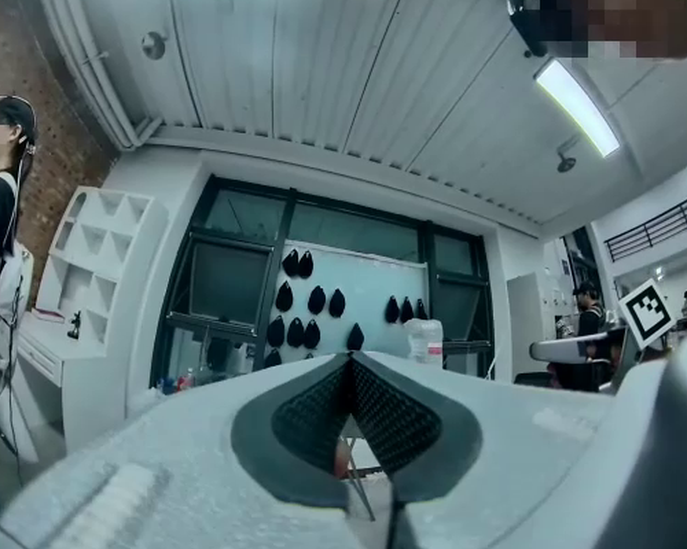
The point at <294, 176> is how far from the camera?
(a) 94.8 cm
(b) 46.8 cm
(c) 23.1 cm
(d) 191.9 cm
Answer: d
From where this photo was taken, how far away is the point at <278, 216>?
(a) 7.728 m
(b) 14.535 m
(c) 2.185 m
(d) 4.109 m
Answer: c
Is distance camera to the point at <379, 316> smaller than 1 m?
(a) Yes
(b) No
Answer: b
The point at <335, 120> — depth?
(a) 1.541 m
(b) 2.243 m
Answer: a
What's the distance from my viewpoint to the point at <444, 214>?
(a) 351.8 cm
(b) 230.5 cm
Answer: b
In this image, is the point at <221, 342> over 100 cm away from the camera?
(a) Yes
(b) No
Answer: a
